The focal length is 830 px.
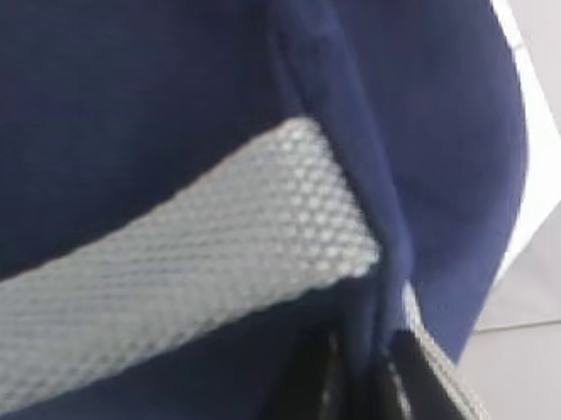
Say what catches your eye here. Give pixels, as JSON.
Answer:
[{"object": "grey handle", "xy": [105, 298]}]

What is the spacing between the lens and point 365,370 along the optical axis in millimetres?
105

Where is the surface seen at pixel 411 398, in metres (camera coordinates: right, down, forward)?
(0.015, 0.021, 0.095)

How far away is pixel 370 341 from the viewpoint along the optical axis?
10.9 cm

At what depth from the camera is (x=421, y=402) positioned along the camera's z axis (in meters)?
0.094

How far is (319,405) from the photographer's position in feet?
0.307

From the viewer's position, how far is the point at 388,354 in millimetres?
105

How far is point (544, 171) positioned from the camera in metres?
0.710

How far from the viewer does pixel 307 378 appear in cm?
10.0

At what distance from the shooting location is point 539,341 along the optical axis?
81.9 cm
